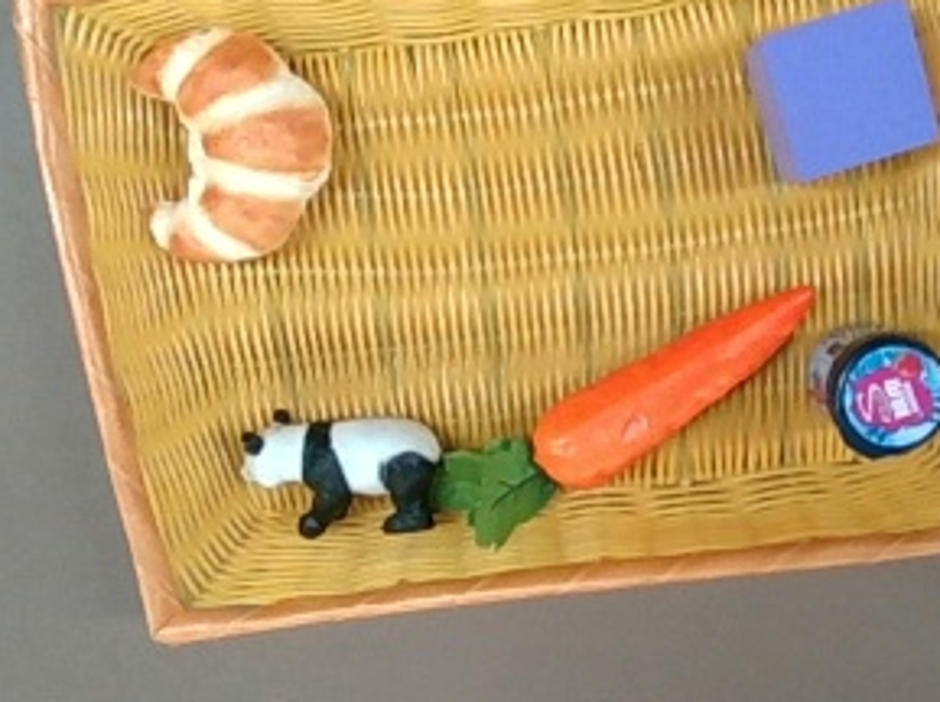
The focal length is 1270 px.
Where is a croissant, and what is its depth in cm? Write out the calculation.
Position in the image: (255, 118)
Opposite edges: (221, 31), (252, 259)
Apparent span = sqrt((252 - 221)**2 + (259 - 31)**2) = 230 px
Real span ~ 9.7 cm
Depth = focal length * real span / apparent span = 1270 * 9.7 / 230 = 53.6 cm
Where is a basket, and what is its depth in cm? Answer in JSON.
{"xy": [551, 196], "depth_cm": 57.6}
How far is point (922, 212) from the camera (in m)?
0.562
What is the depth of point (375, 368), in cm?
58.5
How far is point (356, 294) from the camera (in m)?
0.581
